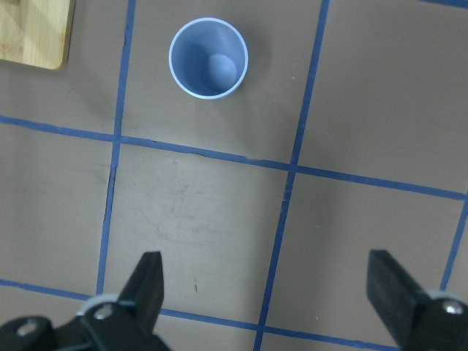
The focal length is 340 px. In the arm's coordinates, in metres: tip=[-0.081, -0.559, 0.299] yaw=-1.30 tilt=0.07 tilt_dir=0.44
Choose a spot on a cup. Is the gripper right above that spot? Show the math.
Cup: at (208, 55)
Spot straight below the gripper: (256, 172)
Error right in the picture ≈ -0.059 m
Error up in the picture ≈ 0.150 m
Picture right, in the arm's axes = (cos(yaw), sin(yaw)) = (cos(-1.30), sin(-1.30)) = (0.267, -0.964)
Picture up, in the arm's axes = (-sin(yaw), cos(yaw)) = (0.964, 0.267)
Move = error right × picture right + error up × picture up = -0.059 × (0.267, -0.964) + 0.150 × (0.964, 0.267) = (0.129, 0.097) m
New position = tip + move = (-0.081, -0.559) + (0.129, 0.097) = (0.048, -0.462) m
Length of the move = √(0.129² + 0.097²) = 0.161 m
Lined up (within 0.02 m)? 0.161 ≥ 0.02, so no
